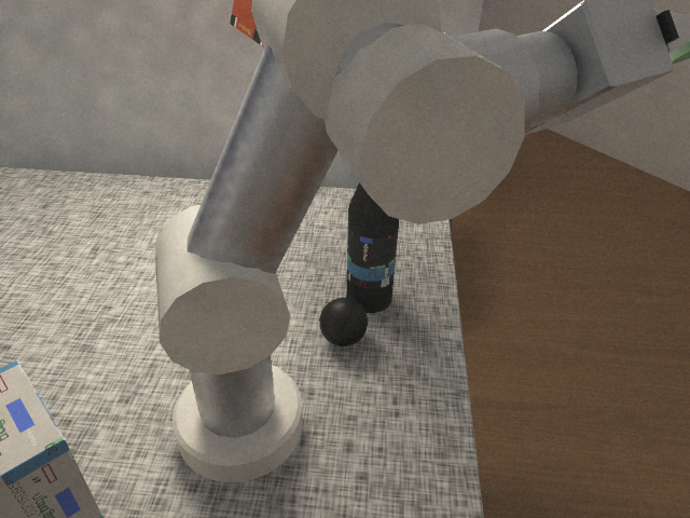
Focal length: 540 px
the ball @ [343, 322] depth: 0.605 m
depth reading for the bottle @ [370, 253]: 0.631 m
which farther the spot at [598, 323] vs the spot at [231, 385]: the spot at [598, 323]
depth reading for the spot at [74, 366]: 0.609 m
lens-to-spot at [204, 276] distance: 0.372 m
the spot at [194, 457] depth: 0.486 m
depth reading for the spot at [264, 77]: 0.338 m
